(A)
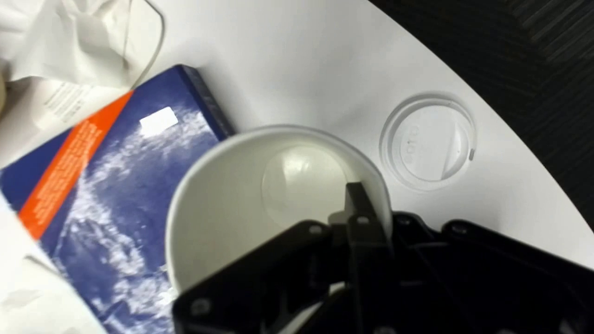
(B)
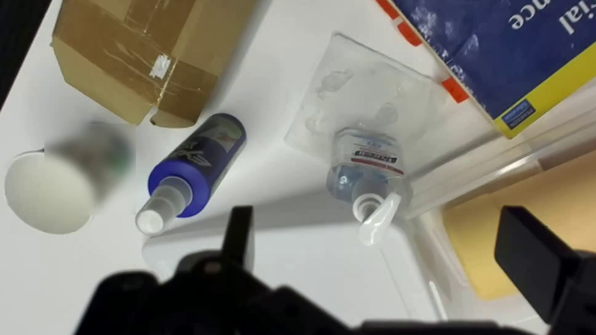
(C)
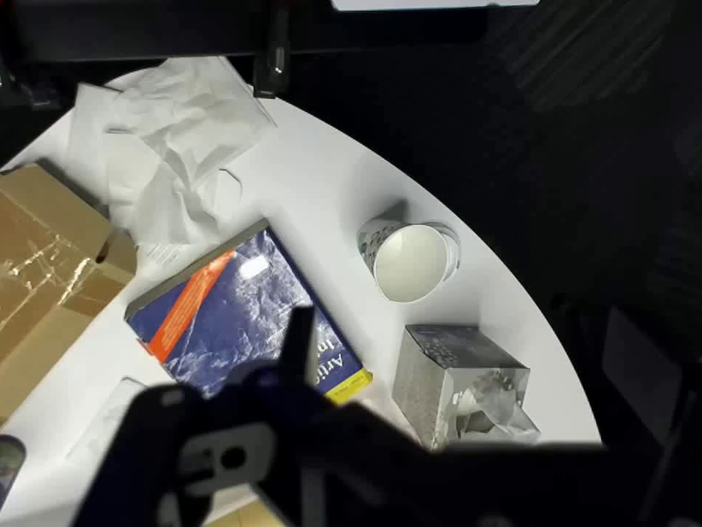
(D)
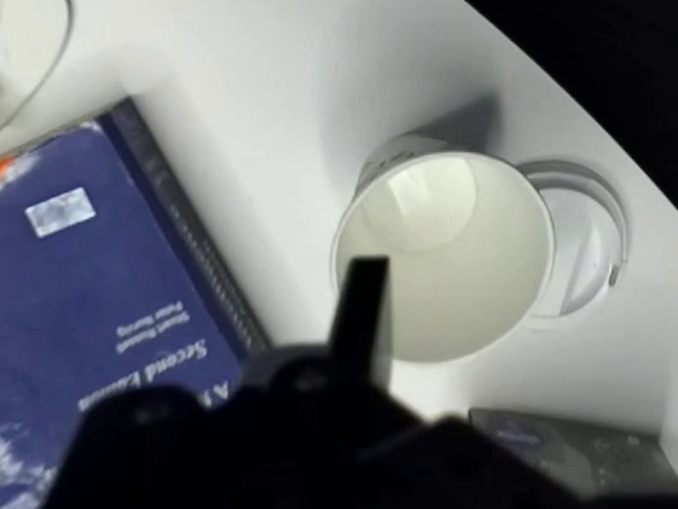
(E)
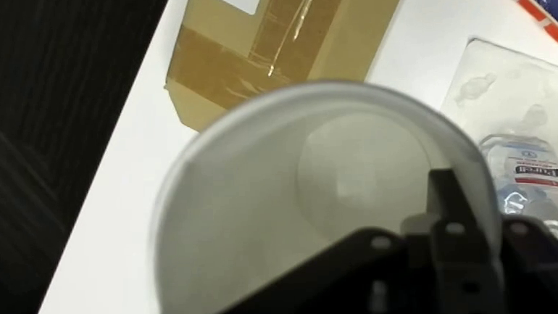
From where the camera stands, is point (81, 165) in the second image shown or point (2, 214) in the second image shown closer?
point (81, 165) in the second image shown
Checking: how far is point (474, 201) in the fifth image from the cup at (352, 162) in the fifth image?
~2.7 in
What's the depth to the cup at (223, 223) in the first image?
~7.3 in
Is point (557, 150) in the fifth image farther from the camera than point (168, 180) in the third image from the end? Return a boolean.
false
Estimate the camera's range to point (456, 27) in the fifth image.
~17.0 in
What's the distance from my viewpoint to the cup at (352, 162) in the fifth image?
~7.9 in
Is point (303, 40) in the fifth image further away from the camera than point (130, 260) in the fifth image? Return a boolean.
false
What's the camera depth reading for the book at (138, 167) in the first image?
~10.5 in
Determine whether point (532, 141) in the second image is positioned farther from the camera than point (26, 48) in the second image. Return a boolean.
false
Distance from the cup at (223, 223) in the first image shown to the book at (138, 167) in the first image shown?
~4.8 in
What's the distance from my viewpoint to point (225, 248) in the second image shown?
~5.0 in
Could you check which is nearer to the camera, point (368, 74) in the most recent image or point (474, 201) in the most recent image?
point (474, 201) in the most recent image
